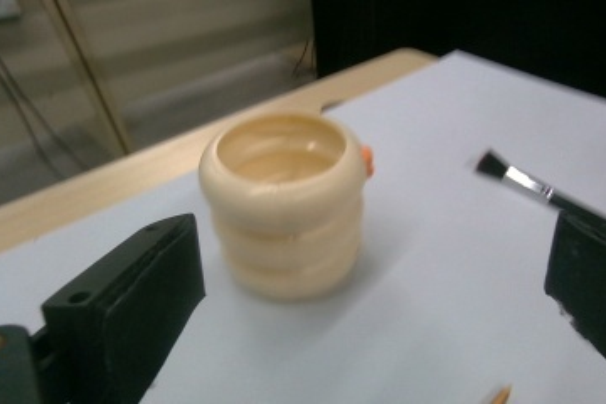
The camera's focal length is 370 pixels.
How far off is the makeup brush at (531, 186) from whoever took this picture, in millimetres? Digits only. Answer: 342
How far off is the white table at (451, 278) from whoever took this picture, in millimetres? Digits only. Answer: 269
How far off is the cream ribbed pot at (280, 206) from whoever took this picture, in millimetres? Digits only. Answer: 192
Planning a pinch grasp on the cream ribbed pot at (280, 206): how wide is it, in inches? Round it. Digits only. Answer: 4
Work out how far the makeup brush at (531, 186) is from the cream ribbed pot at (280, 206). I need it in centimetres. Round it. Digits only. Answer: 26
